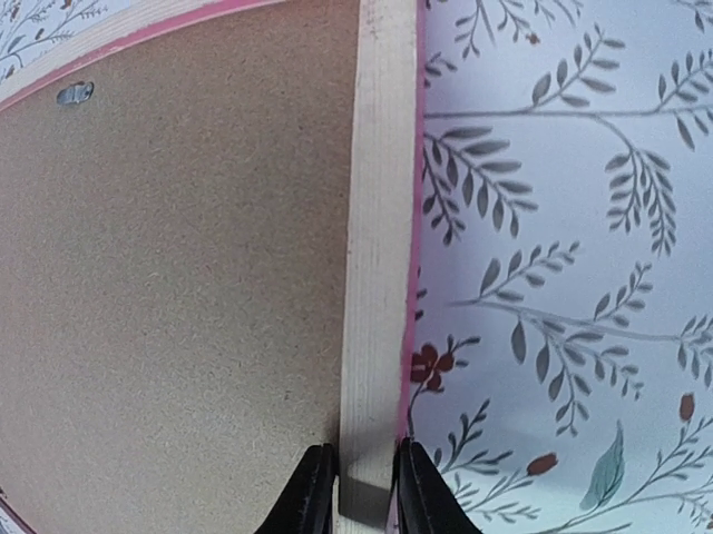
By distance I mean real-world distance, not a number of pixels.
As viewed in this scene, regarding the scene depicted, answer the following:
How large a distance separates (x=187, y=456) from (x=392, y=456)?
0.076 meters

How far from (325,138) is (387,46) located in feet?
0.101

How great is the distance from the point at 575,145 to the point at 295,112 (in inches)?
3.08

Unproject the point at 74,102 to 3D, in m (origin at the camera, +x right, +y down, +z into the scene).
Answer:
(-0.126, -0.072, 0.125)

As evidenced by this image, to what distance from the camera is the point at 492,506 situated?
0.320 ft

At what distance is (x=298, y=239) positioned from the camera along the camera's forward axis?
0.102m

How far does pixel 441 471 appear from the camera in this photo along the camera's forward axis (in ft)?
0.332

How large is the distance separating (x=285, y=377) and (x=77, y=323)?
0.323 ft

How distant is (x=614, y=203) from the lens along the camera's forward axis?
0.280 ft

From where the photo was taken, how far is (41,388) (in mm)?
138

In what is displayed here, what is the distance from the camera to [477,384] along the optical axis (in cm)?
9.8

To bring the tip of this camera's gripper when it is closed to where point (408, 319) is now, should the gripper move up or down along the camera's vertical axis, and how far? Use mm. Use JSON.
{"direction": "up", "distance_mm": 38}

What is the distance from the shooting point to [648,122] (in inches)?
3.17

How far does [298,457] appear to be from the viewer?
0.107 meters

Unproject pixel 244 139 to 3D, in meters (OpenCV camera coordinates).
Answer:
(-0.034, -0.037, 0.105)

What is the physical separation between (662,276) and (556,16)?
81mm

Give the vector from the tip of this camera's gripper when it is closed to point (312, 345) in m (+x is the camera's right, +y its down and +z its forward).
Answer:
(-0.014, -0.030, 0.009)

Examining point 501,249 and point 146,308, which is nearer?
point 501,249

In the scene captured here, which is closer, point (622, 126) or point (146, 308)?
point (622, 126)

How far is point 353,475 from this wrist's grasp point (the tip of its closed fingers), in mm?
10

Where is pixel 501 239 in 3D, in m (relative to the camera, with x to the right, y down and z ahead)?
(0.037, -0.007, 0.094)

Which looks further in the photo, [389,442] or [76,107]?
[76,107]

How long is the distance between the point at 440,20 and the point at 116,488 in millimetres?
224

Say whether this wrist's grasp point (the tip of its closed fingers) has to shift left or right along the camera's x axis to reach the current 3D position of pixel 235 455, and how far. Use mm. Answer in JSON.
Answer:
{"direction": "left", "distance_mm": 42}

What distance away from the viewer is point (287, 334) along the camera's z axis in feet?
0.340
